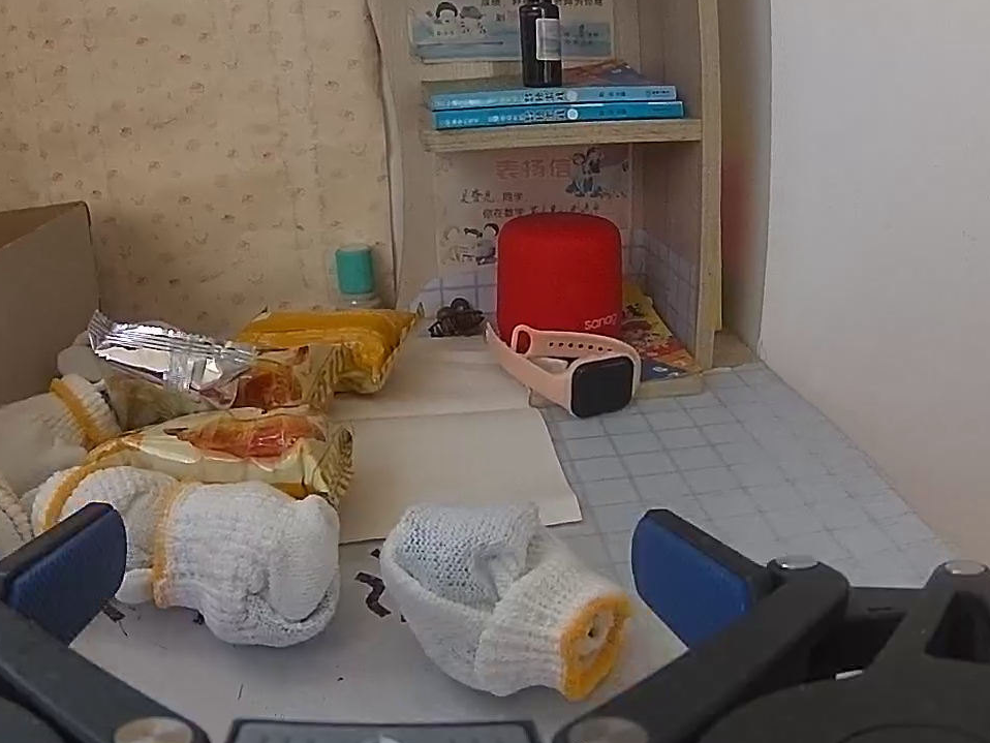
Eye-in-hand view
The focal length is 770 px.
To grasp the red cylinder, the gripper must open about 75 millimetres.
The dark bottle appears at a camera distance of 417 millimetres.
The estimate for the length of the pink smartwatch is 78 millimetres.
